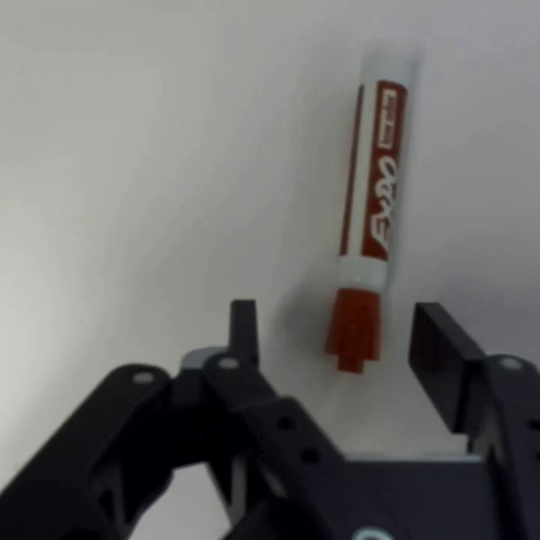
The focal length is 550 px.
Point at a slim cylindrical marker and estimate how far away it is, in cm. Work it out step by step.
Pixel: (380, 102)
Endpoints: (350, 371), (390, 46)
Span in pixels = √((390 − 350)² + (371 − 46)²) = 327 px
Physical span ≈ 12.5 cm
Depth = focal length × physical span / span in pixels = 550 × 12.5 / 327 = 21.0 cm
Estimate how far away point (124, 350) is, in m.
0.195
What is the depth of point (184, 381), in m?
0.126
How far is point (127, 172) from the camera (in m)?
0.205
